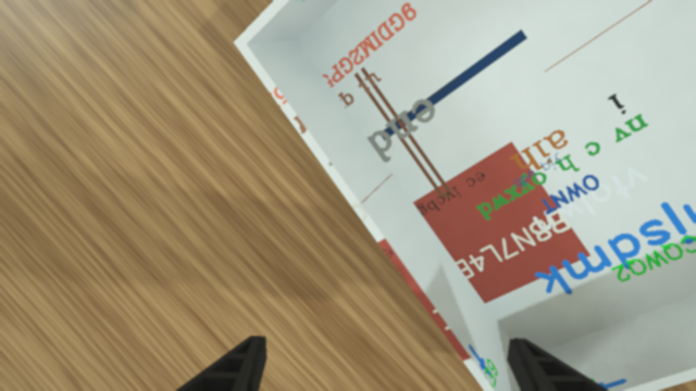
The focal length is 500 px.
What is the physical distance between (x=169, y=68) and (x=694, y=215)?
0.646 feet

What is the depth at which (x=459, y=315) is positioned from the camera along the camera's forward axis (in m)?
0.16

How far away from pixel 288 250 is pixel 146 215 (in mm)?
77

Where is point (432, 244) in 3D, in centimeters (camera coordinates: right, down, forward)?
(3.0, 1.8, 17.6)

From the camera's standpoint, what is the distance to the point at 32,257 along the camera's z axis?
0.28 meters

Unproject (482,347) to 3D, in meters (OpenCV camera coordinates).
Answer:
(0.044, 0.050, 0.165)

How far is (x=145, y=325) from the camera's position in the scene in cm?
26.4

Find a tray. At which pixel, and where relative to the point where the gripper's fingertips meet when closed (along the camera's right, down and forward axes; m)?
[512, 166], offset (0.044, -0.052, 0.026)

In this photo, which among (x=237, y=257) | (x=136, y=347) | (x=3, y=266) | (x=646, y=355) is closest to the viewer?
(x=646, y=355)

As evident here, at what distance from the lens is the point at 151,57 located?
0.685 ft

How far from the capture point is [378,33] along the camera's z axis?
0.17 metres

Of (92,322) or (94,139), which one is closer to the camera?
(94,139)

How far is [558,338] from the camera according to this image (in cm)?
17.8

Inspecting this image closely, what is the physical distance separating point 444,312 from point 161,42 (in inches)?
6.05

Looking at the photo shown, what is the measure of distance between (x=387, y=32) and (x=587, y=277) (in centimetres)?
10.6

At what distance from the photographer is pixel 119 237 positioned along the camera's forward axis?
0.25m

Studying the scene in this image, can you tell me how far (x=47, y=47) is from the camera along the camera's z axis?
228mm

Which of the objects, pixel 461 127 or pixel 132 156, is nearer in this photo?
pixel 461 127
